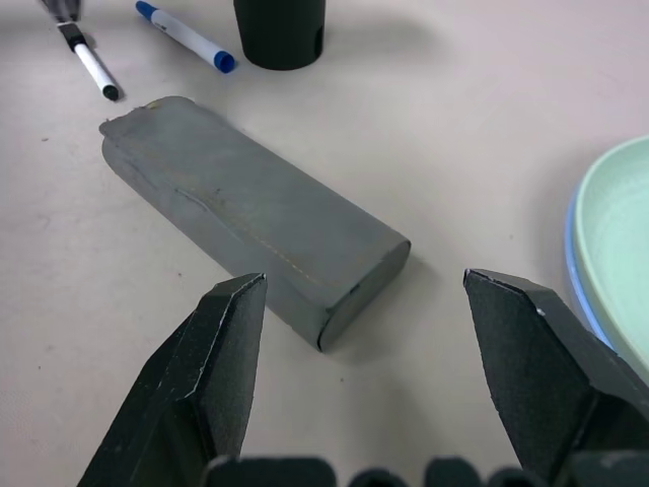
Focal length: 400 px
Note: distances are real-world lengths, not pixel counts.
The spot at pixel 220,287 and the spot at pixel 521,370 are 6cm apart.
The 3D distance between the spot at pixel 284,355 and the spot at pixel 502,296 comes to 5cm.
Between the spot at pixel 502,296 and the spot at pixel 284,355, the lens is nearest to the spot at pixel 502,296.
